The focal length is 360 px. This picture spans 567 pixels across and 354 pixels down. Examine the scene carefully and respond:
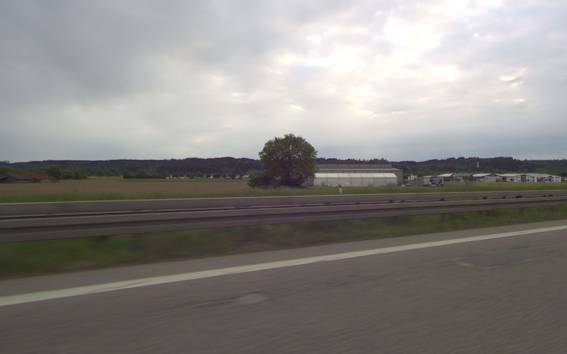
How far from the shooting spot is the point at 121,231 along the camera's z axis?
589 cm

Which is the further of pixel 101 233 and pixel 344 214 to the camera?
pixel 344 214

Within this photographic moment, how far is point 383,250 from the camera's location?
6.72 m

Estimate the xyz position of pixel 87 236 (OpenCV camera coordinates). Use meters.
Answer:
(-3.01, 0.87, 5.73)

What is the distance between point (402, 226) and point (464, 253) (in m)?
2.13

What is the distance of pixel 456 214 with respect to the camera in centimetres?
1063

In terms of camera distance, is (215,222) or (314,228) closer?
(215,222)

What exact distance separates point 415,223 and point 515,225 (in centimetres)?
325

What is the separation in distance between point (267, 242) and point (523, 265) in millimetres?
4408

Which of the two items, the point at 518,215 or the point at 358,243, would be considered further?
the point at 518,215

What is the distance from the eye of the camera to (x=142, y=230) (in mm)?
6041

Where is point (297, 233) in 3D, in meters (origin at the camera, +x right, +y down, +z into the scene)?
(0.30, 1.12, 7.50)

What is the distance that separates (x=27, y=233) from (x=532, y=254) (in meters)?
8.46

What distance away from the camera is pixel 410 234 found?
8.33m

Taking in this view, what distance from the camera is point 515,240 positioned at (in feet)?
25.6

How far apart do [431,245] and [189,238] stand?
483cm

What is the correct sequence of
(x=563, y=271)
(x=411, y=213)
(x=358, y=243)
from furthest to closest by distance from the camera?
(x=411, y=213) > (x=358, y=243) > (x=563, y=271)

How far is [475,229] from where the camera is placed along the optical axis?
936 cm

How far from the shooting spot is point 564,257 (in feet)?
20.7

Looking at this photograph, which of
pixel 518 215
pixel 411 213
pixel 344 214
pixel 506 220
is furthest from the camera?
pixel 518 215

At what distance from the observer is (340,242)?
7348 mm

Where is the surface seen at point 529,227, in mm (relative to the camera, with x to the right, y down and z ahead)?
(6897, 1351, 9824)

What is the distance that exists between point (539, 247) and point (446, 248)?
207 cm
